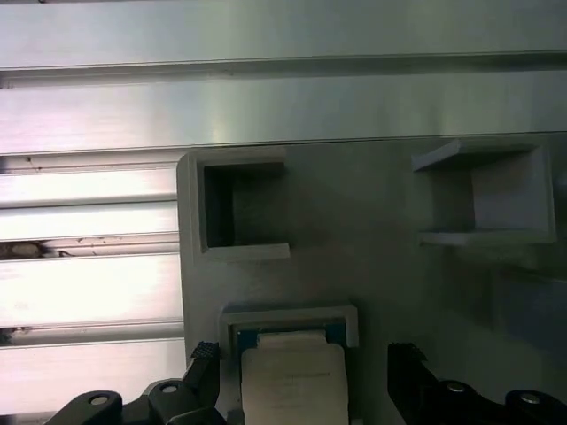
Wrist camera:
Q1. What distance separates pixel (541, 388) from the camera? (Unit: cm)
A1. 16.1 centimetres

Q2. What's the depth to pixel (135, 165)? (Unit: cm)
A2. 16.4 centimetres

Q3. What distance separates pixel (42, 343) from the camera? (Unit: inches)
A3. 6.4 inches

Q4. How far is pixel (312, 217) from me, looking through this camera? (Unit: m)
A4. 0.158 metres

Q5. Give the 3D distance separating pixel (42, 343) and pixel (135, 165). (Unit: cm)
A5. 9.4 centimetres

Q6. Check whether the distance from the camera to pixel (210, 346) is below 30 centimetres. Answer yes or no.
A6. yes

